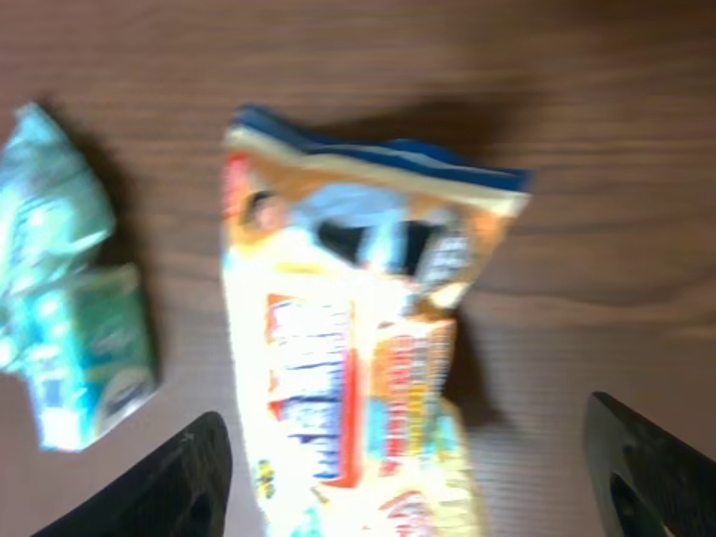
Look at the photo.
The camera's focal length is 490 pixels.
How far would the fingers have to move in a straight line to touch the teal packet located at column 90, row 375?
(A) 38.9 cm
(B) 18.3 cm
(B)

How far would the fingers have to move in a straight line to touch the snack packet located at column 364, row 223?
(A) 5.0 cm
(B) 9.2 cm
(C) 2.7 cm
(B)

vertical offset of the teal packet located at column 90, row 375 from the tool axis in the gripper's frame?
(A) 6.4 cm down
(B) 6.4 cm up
(A)

